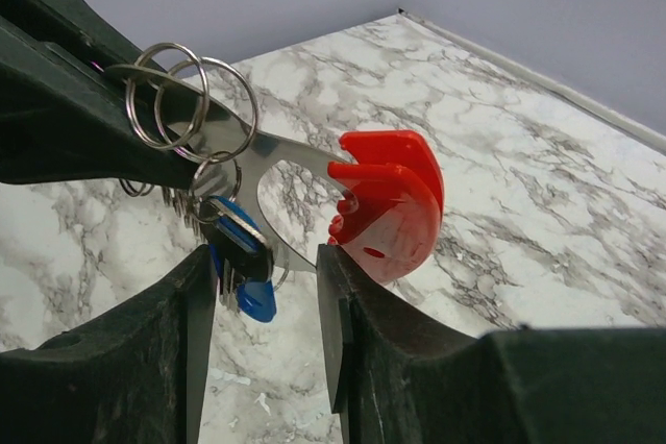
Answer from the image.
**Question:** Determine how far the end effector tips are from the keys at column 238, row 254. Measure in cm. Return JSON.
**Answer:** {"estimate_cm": 2.1}

